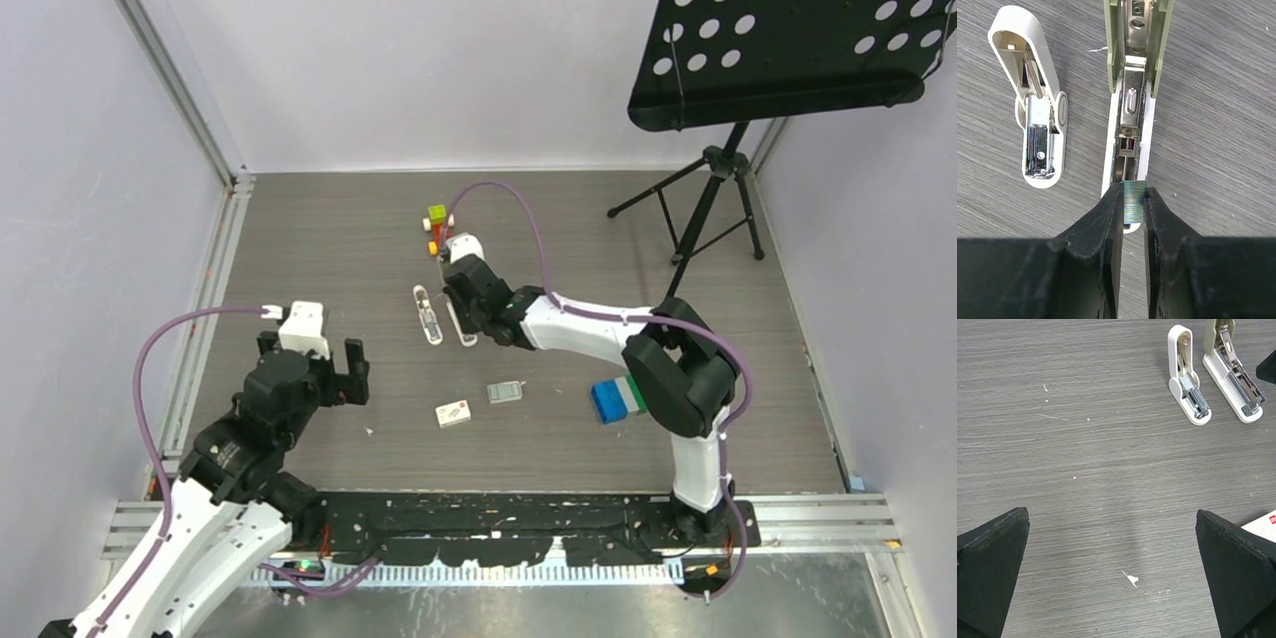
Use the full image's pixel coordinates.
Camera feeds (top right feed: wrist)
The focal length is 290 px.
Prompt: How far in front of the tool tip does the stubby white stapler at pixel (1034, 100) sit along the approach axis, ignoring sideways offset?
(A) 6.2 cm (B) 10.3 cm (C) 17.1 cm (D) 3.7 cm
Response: (A) 6.2 cm

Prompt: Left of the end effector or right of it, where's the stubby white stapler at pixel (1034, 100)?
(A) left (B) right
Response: (A) left

